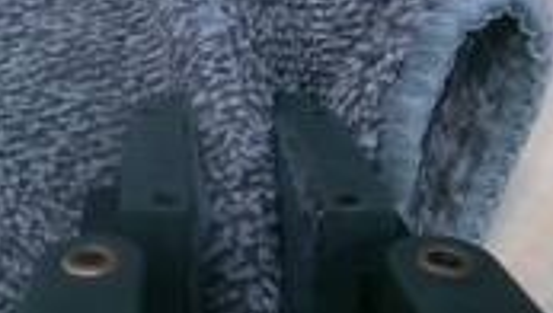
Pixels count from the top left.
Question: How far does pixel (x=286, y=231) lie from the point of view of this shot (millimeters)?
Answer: 83 millimeters

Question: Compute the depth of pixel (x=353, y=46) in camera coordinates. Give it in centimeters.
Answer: 9.7 centimeters

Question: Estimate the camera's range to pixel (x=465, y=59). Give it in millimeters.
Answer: 102 millimeters

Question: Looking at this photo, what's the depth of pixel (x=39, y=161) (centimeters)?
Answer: 9.0 centimeters

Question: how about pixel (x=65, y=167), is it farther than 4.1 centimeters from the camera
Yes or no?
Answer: Yes

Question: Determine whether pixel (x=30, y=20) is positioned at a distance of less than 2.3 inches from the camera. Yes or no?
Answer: No

